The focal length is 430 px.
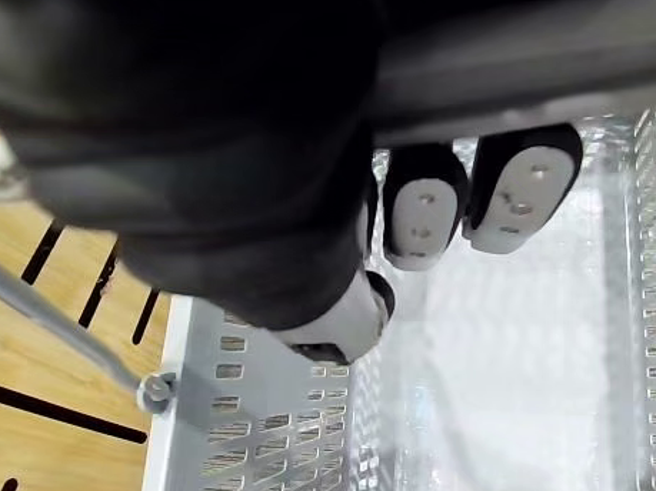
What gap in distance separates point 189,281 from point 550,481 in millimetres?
316

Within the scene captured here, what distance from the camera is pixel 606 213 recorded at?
12.03 inches

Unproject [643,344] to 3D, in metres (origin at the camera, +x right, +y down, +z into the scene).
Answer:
(0.207, 0.065, 0.275)

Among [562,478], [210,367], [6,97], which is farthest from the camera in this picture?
[562,478]

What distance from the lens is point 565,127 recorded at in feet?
0.255

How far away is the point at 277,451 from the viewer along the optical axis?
0.250 metres

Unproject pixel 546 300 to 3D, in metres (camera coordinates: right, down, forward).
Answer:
(0.157, 0.040, 0.306)

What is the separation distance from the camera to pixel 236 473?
0.717ft

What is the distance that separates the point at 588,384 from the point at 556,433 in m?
0.040

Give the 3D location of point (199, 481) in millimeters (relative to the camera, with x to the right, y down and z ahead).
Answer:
(-60, 111, 196)

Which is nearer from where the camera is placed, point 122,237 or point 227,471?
point 122,237

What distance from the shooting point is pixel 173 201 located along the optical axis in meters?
0.052

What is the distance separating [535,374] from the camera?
298 millimetres

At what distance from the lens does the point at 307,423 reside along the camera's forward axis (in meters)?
0.279

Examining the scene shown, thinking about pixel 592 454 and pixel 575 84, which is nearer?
pixel 575 84

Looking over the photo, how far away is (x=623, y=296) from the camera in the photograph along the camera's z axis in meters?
0.289

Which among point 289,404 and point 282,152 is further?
point 289,404

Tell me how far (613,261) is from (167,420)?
297mm

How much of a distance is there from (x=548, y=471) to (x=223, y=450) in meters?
0.221

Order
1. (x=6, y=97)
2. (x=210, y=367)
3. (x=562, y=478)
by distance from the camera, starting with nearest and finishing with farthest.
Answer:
(x=6, y=97), (x=210, y=367), (x=562, y=478)

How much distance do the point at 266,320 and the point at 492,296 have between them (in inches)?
10.91

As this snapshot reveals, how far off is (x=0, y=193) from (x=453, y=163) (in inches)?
3.39

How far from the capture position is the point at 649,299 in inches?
10.68
